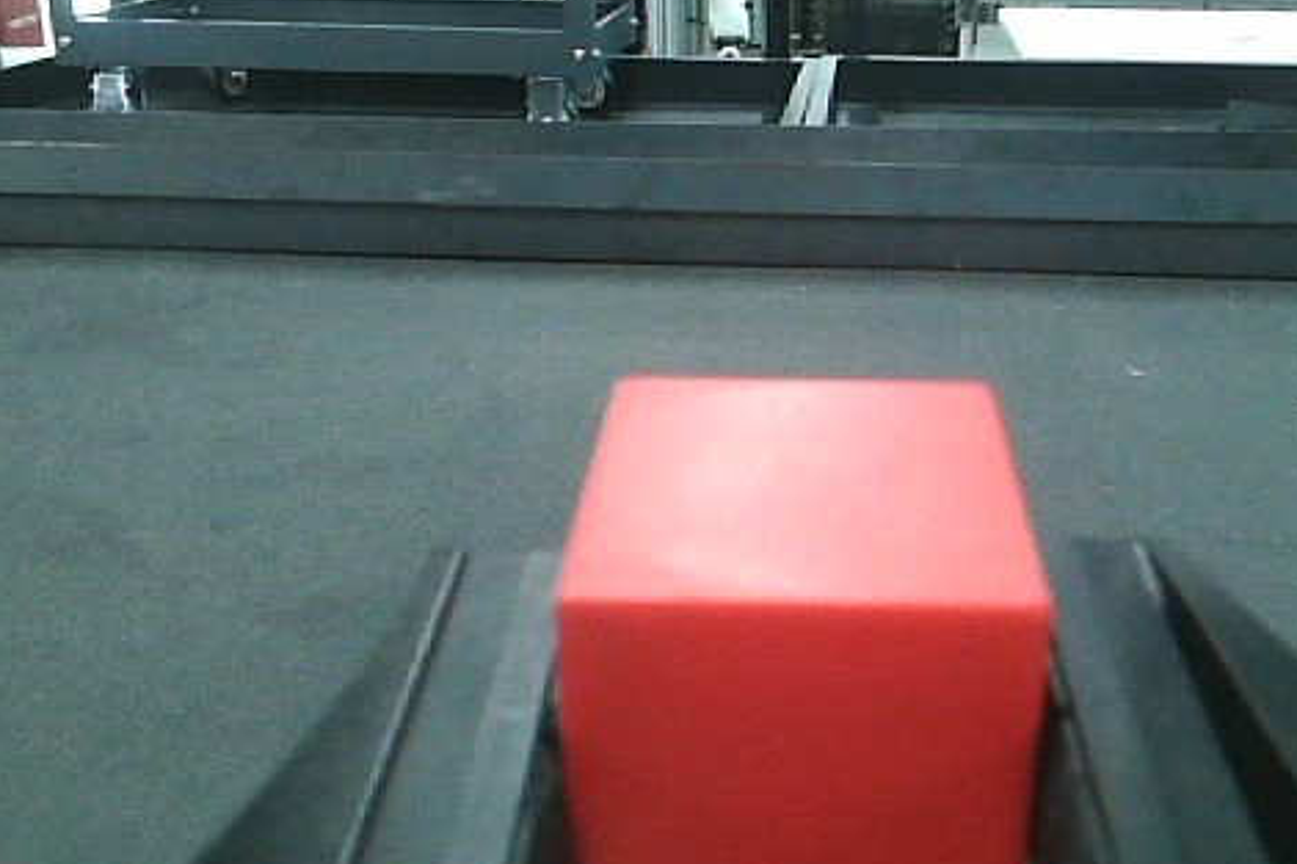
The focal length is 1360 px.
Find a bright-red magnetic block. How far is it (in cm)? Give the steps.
Location: (804, 605)
Edges: (557, 669), (1043, 675)
Apparent size = sqrt((1043 - 557)**2 + (675 - 669)**2) = 486 px
True size ~ 3.1 cm
Distance from the camera = focal length * true size / apparent size = 1360 * 3.1 / 486 = 8.7 cm
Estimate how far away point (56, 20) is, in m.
1.624
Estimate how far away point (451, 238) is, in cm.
98.1
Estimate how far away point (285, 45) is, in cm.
162.1
